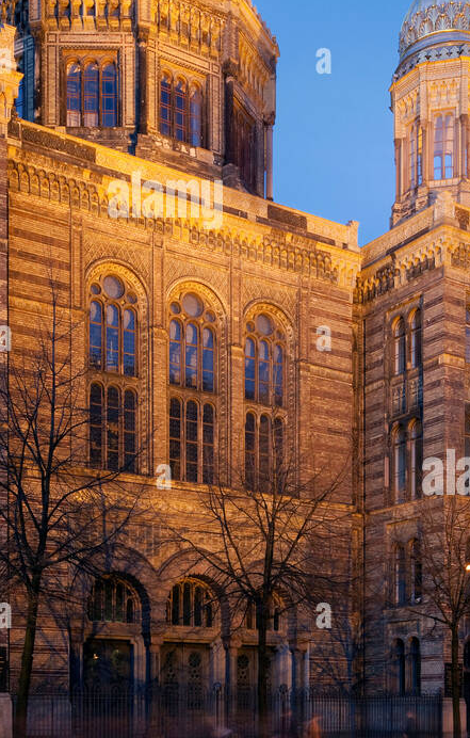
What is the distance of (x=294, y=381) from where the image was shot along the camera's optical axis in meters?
52.2

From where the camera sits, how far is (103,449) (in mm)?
45631

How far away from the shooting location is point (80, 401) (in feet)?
146

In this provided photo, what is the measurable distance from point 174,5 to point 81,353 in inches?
718

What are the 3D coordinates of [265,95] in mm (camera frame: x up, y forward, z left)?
(12463, 63516, -1431)

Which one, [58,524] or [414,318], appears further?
[414,318]

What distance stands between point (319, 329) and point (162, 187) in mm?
9061

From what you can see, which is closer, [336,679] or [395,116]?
[336,679]

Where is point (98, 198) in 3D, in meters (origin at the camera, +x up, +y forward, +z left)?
(5.61, 46.02, 4.50)

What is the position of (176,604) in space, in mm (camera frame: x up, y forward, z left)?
(-7752, 47311, 1960)

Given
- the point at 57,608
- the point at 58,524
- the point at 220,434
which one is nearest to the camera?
the point at 58,524

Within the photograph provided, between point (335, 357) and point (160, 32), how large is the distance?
1473 cm

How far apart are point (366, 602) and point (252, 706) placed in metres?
7.64

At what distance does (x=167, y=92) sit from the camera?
55.9m

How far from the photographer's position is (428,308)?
53271 millimetres

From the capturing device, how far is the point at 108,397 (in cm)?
4640

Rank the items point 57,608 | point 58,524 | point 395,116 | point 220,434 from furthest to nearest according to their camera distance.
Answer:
point 395,116 → point 220,434 → point 57,608 → point 58,524

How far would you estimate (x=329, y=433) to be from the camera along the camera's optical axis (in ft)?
174

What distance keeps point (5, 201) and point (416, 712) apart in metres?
22.8

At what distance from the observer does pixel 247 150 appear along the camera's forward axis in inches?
2399

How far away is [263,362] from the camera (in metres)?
51.4

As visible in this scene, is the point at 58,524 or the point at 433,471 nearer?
the point at 58,524

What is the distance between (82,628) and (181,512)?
21.8ft
